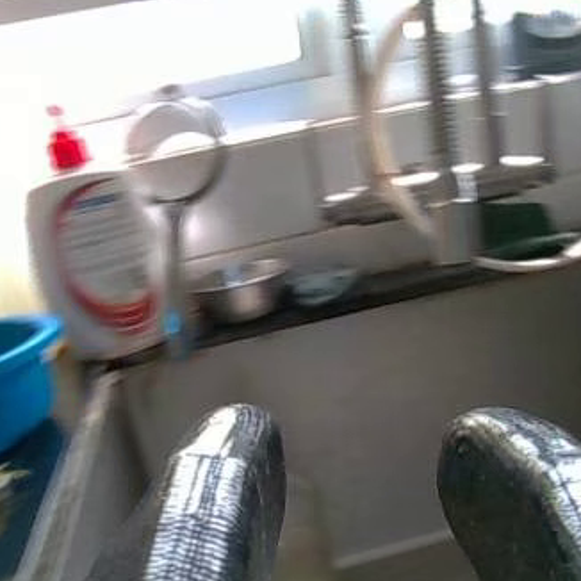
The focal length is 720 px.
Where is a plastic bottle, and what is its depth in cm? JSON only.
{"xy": [93, 237], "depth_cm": 50.5}
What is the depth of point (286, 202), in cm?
57.2
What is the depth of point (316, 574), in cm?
54.8
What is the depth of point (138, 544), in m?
0.06
